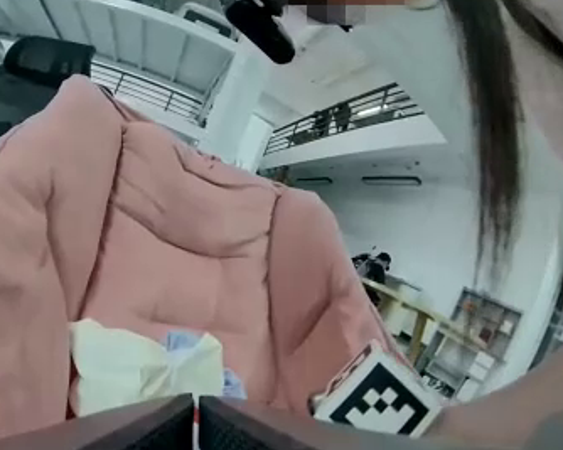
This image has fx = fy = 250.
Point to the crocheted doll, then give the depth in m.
not in this picture
